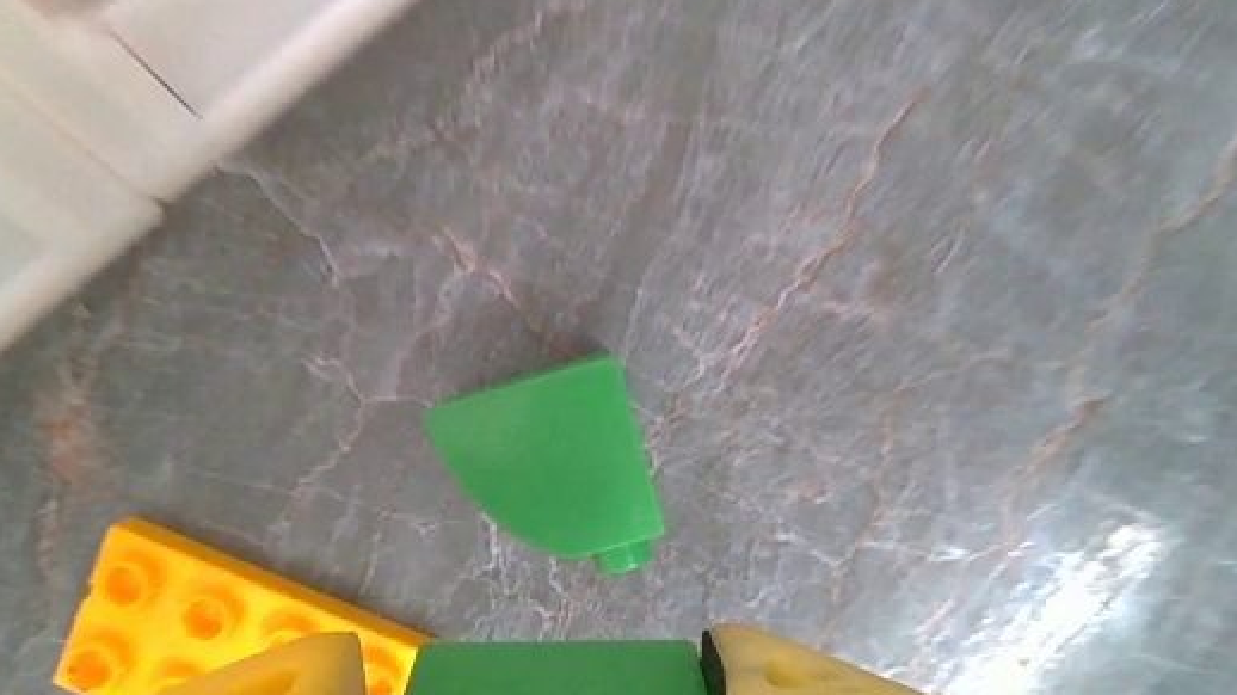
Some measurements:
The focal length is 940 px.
With the green wedge at [545, 452] as the goal, is the required motion of the orange plate at [192, 607] to the left or to the right in the image?
=> right
The green wedge at [545, 452] doesn't move. Which direction in the frame, up or down, does the orange plate at [192, 607] have to travel to reach it?
=> up
From what you can see, is the green wedge at [545, 452] narrow enough to fit between fingers opened to 4 cm?
=> yep
